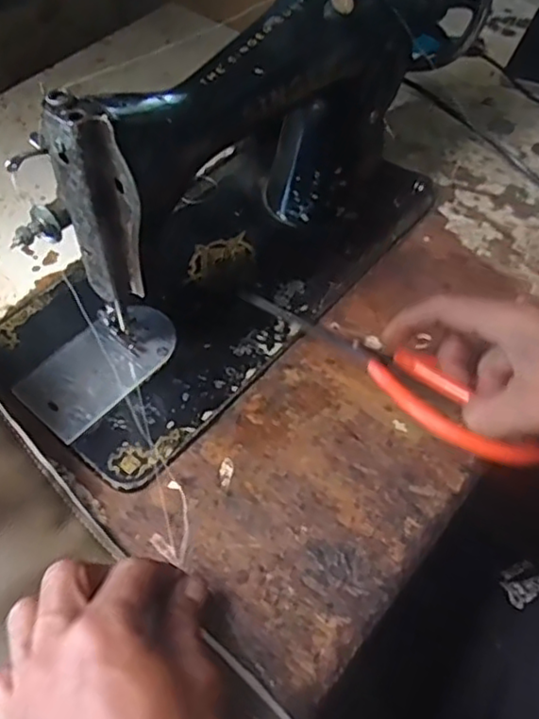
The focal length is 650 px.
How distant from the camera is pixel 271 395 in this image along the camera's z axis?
1.465 ft

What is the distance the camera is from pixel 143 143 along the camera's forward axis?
0.33 meters

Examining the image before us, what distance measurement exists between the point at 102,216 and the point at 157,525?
18.4 centimetres

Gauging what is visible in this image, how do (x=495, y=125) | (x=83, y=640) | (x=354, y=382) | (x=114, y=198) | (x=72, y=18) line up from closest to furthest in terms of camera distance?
(x=83, y=640) → (x=114, y=198) → (x=354, y=382) → (x=495, y=125) → (x=72, y=18)

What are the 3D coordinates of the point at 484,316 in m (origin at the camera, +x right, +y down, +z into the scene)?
(0.121, -0.025, 0.375)

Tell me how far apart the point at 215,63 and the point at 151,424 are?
231 mm

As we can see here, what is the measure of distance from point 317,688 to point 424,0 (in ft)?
1.46

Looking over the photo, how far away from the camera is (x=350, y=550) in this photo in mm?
385

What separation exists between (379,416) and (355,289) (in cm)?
11.3

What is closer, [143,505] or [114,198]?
[114,198]

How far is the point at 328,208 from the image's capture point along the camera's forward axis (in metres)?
0.53

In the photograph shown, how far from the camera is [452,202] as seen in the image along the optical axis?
0.56 meters

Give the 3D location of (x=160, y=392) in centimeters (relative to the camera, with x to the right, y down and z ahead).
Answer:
(-7.5, 2.3, 44.4)

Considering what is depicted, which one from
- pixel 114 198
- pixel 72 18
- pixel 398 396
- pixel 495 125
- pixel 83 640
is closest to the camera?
pixel 83 640

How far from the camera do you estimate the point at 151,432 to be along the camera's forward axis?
16.80 inches

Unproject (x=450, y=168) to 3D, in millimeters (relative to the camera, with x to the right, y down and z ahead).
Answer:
(163, -173, 584)

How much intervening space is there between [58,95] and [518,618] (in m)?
0.50

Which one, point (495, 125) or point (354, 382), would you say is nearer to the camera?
point (354, 382)

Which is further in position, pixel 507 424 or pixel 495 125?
pixel 495 125

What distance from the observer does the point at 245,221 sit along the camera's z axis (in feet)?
1.82

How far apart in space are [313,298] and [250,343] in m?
0.07

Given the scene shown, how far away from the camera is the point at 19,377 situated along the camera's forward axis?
0.45 meters

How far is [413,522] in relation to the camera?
395 mm
